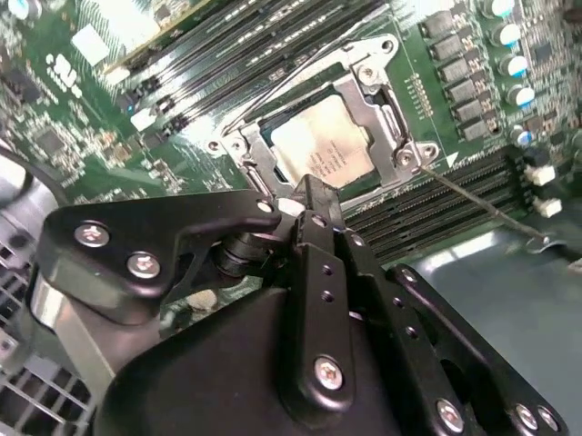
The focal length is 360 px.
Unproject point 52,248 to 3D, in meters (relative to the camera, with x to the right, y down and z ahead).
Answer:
(-0.045, 0.006, 0.067)

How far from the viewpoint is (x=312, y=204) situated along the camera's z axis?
140 mm

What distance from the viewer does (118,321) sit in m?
0.070

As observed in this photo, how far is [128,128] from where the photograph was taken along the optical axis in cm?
18.5

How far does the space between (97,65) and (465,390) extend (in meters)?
0.196

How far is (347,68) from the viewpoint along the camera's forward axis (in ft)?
0.536

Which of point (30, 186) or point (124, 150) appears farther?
point (30, 186)

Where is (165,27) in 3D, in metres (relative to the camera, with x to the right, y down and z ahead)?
(-0.055, -0.084, 0.159)

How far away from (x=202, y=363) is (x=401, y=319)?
0.051 meters

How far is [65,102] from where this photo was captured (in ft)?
0.585

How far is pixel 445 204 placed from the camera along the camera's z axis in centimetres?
19.9

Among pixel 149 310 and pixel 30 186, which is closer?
pixel 149 310

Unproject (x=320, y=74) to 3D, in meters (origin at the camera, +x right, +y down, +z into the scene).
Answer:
(0.014, -0.065, 0.165)

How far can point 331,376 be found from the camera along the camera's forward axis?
2.54 inches

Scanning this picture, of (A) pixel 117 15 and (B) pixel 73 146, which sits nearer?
(A) pixel 117 15

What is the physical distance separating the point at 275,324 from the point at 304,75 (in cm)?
12.4

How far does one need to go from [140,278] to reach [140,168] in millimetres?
142

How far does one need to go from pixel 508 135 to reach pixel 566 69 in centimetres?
3.6

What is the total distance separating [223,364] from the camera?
2.55 inches

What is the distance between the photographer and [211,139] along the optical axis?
185mm

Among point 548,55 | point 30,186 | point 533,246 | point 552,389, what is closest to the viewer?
point 552,389

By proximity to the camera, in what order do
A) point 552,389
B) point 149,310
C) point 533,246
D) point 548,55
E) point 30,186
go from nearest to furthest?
point 149,310 < point 552,389 < point 548,55 < point 533,246 < point 30,186

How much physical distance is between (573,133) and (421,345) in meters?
0.163
